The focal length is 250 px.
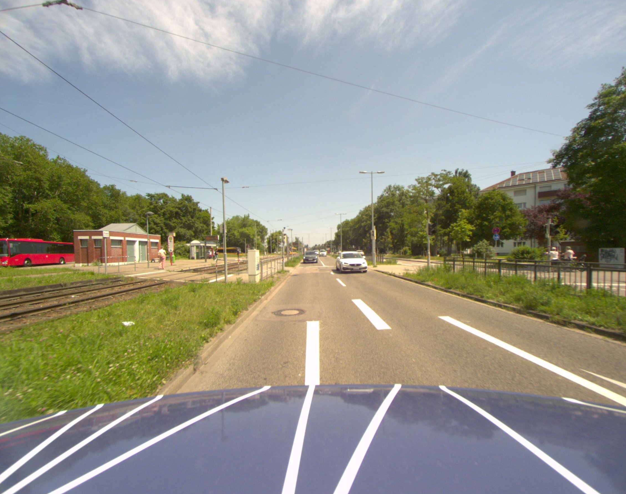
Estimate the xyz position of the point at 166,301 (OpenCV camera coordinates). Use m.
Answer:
(-3.83, 1.44, 6.57)

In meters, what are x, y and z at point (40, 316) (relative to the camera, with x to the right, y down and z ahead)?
(-6.92, 1.77, 6.36)

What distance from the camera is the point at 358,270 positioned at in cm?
1678

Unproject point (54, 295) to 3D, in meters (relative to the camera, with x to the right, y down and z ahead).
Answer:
(-9.98, 1.88, 9.71)

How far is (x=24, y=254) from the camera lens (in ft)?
88.5

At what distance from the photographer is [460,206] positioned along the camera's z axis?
4414cm

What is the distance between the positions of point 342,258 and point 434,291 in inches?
384

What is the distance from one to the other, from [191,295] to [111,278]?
9.70 m

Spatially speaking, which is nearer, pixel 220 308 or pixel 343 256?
pixel 220 308

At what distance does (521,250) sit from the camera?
25.8 m

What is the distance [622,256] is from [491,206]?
21325mm

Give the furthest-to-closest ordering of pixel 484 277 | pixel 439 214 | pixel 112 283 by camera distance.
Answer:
pixel 439 214 > pixel 112 283 > pixel 484 277

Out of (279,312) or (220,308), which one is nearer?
(220,308)

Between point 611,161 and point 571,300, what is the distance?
1724cm

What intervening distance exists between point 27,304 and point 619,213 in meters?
32.0

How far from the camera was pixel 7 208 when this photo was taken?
40.2 m

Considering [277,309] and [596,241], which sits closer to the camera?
[277,309]

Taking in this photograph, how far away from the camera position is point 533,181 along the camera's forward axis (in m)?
50.7

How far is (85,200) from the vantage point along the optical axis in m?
55.6

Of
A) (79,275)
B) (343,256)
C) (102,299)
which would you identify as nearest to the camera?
(102,299)

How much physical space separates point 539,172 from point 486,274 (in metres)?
60.9

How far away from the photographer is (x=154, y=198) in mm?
63296

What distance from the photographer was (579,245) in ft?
81.1
